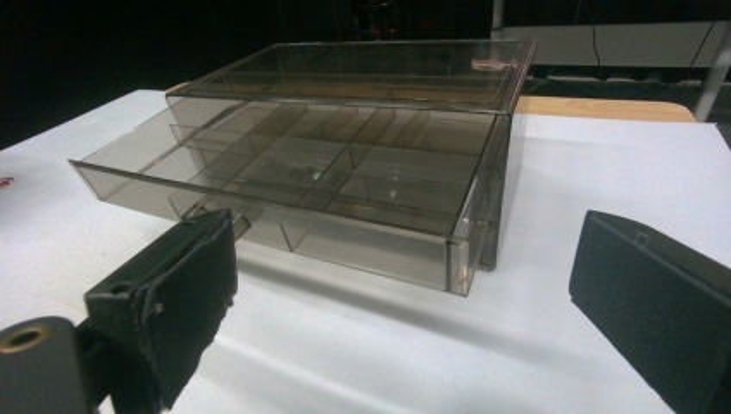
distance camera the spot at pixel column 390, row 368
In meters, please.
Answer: 0.191 meters
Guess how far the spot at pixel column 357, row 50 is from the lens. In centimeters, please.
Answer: 31.1 centimeters
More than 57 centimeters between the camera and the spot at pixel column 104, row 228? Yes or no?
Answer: no
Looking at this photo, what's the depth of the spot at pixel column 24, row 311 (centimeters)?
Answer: 25.9 centimeters
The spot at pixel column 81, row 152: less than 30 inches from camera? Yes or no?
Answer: yes
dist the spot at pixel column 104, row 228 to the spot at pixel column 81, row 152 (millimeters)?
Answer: 215 millimeters
